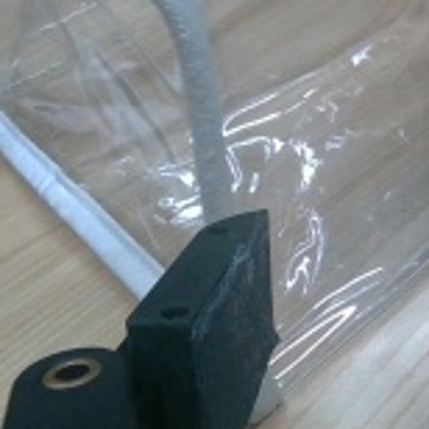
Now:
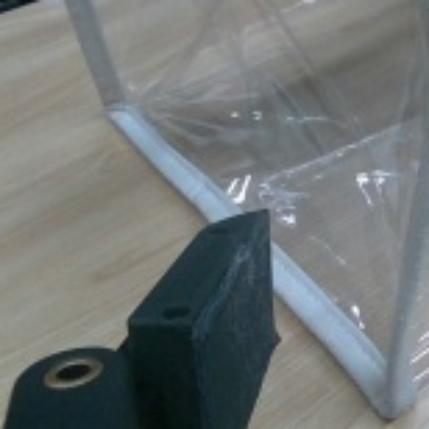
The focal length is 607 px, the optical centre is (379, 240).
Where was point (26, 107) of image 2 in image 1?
out of view
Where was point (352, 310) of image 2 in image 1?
hidden
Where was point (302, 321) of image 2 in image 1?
hidden
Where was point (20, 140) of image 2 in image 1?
out of view
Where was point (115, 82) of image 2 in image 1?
out of view
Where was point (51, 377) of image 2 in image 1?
on the gripper
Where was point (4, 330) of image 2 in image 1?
out of view
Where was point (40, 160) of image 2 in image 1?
out of view
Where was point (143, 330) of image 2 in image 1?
on the gripper
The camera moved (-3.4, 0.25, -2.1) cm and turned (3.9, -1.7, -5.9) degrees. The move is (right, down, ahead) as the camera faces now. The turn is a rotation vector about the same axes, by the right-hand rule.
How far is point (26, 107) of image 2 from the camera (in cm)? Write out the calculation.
In image 1: out of view, so can't triangulate
Estimated depth ~ 28.9 cm
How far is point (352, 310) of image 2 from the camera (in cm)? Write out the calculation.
In image 1: hidden, so can't triangulate
Estimated depth ~ 19.4 cm
